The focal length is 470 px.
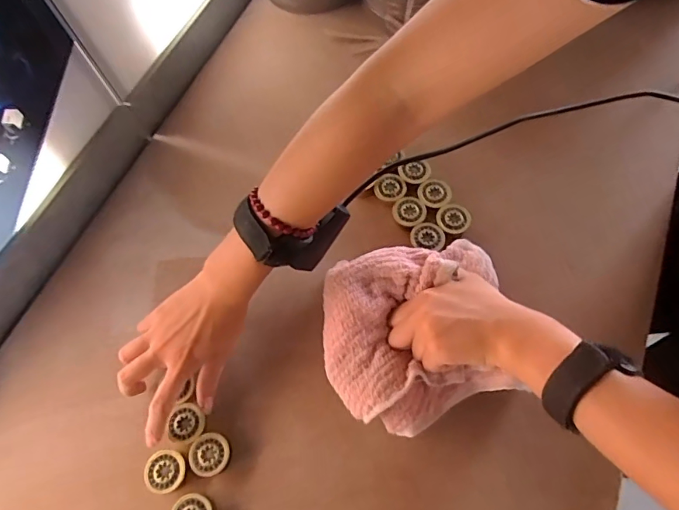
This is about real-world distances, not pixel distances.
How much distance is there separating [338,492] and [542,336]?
0.690ft

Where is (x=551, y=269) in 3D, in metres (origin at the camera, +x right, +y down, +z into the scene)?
(0.221, 0.016, 0.486)

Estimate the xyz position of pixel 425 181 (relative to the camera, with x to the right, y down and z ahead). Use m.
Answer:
(0.092, -0.078, 0.497)

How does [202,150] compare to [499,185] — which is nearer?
[499,185]

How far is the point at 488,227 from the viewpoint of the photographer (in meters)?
0.496

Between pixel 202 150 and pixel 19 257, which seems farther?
pixel 202 150

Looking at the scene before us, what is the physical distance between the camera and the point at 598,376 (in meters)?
0.288

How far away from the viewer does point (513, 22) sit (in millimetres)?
236

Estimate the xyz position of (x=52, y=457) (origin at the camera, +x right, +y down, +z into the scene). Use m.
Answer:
(-0.256, 0.180, 0.415)

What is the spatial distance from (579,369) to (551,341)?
1.42 inches

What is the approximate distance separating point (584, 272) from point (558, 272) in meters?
0.027

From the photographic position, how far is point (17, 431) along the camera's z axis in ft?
1.389

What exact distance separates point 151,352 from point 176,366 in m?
0.027

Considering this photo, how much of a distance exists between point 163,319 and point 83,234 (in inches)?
7.52

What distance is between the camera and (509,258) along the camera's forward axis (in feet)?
1.611

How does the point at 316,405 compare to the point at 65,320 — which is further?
the point at 65,320

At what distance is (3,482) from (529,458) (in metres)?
0.459

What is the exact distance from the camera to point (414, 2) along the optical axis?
21.81 inches

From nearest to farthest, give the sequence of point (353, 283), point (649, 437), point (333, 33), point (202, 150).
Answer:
point (649, 437)
point (353, 283)
point (202, 150)
point (333, 33)

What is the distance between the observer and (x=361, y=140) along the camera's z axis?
302 mm

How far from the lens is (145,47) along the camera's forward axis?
56.3cm

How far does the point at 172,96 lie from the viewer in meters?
0.587

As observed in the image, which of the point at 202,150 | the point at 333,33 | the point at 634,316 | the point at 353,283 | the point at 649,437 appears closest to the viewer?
the point at 649,437
